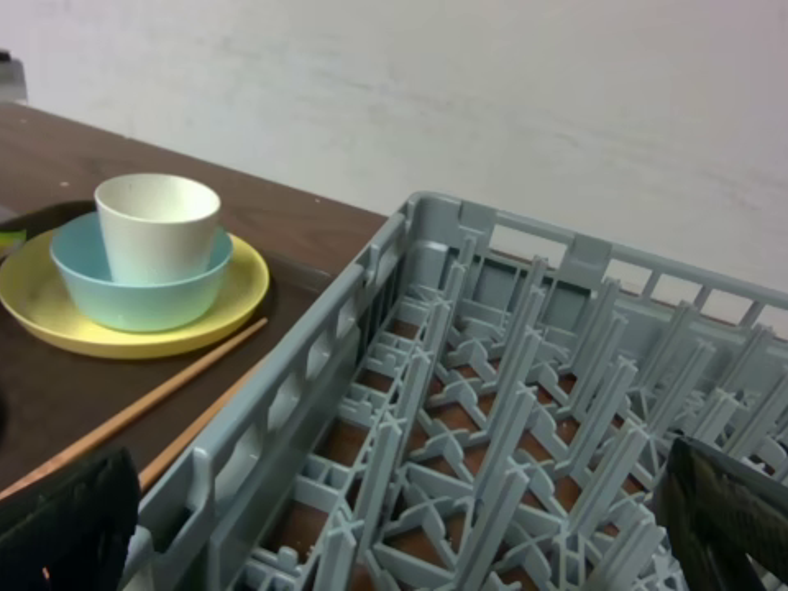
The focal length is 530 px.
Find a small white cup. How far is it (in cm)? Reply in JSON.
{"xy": [158, 207], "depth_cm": 36.9}
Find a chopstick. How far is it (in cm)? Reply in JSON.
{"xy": [125, 417], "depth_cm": 29.8}
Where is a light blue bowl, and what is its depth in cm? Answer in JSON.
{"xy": [137, 309], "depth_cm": 34.5}
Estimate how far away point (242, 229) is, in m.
0.54
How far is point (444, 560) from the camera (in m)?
0.26
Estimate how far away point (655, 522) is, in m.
0.21
